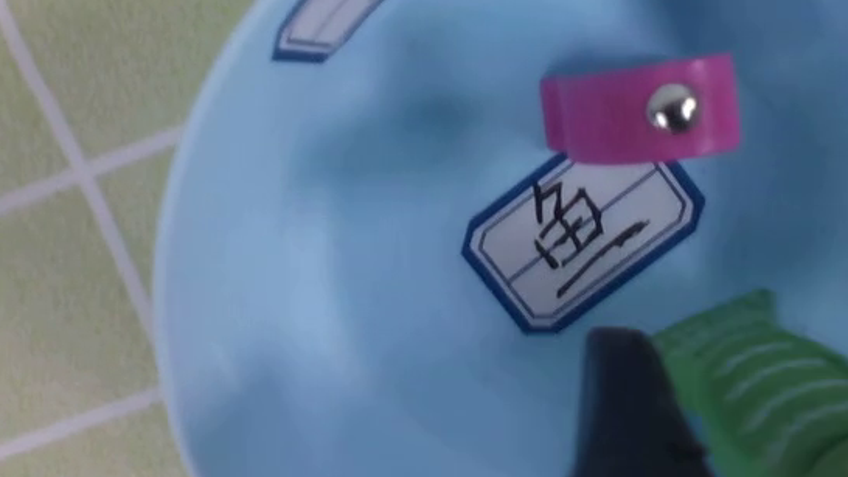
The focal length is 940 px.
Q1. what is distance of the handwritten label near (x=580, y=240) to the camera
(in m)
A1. 0.161 m.

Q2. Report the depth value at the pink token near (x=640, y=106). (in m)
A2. 0.120 m.

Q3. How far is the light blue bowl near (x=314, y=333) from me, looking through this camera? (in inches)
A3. 6.1 in.

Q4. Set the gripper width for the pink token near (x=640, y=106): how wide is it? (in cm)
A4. 1.2 cm.

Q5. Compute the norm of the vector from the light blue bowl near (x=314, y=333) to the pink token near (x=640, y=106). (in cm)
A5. 6.8 cm.

